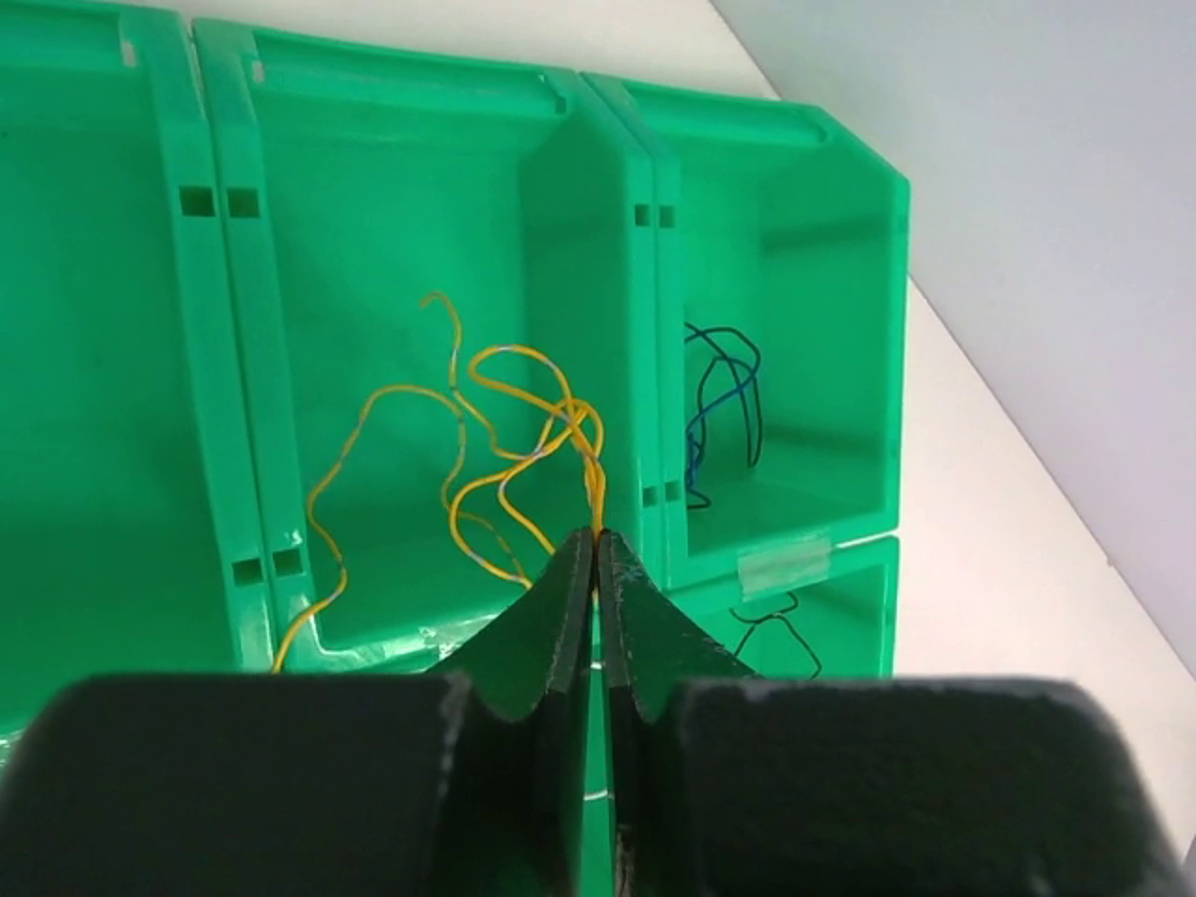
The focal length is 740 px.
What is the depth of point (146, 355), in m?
0.226
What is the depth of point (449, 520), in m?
0.281
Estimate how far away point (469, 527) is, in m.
0.278
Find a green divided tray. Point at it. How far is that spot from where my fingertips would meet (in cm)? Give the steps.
Where the fingertips would meet: at (593, 544), depth ≈ 14.9 cm
Green divided tray: at (782, 215), depth ≈ 32.6 cm
Forward = object depth − fingertip depth = 32.6 − 14.9 = 17.7 cm
Right of the fingertips ≈ 8.2 cm
Down from the fingertips ≈ -12.6 cm
Distance = √(forward² + right² + down²) = √(17.7² + 8.2² + (-12.6)²) = 23.2 cm
